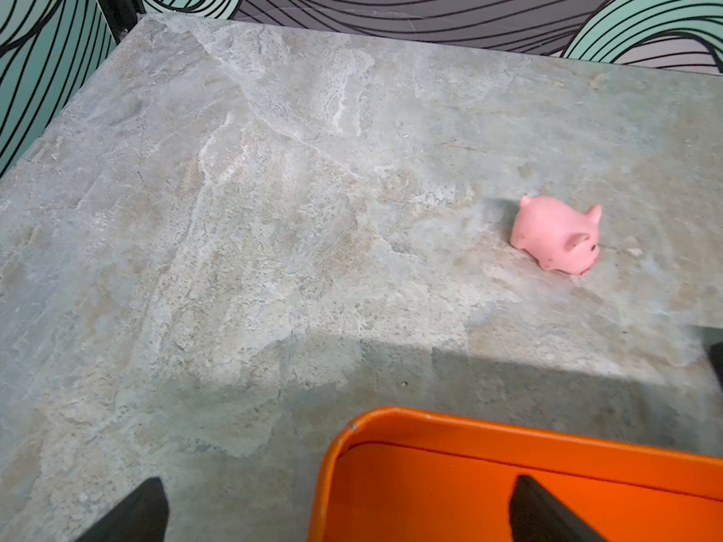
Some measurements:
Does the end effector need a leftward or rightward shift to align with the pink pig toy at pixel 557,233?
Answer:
Right
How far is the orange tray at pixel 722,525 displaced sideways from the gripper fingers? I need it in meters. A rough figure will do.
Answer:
Right 0.15 m
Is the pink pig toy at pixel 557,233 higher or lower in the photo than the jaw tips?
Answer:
Higher
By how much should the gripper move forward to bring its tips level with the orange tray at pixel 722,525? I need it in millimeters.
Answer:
21 mm
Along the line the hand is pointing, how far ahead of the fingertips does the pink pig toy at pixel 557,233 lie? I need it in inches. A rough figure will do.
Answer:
4 in
